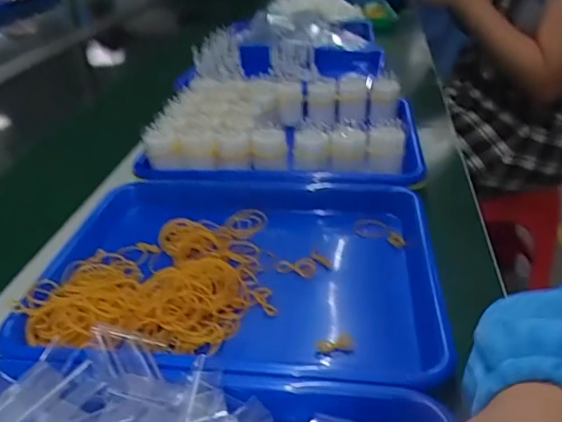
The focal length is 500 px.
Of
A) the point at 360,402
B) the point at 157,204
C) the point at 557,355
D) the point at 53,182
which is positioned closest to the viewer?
the point at 557,355

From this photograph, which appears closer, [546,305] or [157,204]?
[546,305]

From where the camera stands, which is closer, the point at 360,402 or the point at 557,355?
the point at 557,355

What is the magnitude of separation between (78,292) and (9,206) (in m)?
1.76

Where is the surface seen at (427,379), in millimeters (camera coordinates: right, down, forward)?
(94, 108, 318)

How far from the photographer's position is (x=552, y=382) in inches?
8.12

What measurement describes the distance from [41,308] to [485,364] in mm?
318

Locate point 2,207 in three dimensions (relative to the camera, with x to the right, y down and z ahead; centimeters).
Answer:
(-108.9, -1.3, 194.0)

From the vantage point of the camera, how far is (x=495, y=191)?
1.01m

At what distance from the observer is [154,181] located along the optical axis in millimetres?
552

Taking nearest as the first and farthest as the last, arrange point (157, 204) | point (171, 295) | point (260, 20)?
point (171, 295), point (157, 204), point (260, 20)

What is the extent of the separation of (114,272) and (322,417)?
0.755 ft

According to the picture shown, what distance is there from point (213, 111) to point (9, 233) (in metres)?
1.80

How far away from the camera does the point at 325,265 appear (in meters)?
0.45

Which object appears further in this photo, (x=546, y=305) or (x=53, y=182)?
(x=53, y=182)

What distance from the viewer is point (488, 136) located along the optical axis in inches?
39.29

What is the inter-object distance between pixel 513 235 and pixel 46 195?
5.177 feet

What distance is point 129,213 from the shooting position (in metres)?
0.55

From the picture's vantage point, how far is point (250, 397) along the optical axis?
12.29 inches

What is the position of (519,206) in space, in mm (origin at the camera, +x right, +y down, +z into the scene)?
(556, -11, 1159)

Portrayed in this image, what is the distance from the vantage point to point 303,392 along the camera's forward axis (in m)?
0.32

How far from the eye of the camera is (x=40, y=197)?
1.85 metres

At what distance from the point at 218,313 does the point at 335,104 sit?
1.211ft
